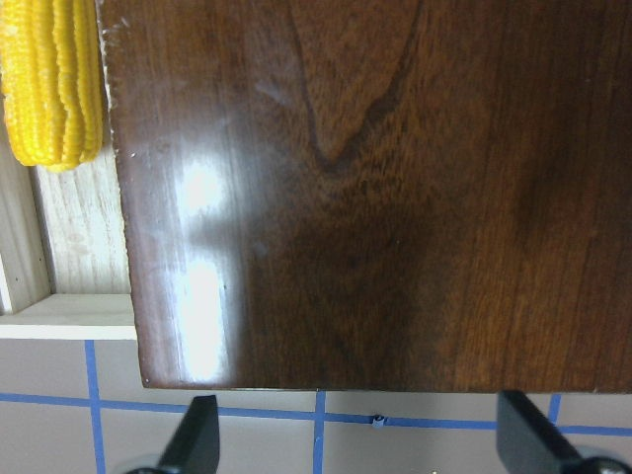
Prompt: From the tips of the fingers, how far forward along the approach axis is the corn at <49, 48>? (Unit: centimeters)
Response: 15.1 cm

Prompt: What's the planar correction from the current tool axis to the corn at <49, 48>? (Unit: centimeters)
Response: left: 18.6 cm and up: 16.3 cm

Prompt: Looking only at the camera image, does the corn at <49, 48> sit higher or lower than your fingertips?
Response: higher

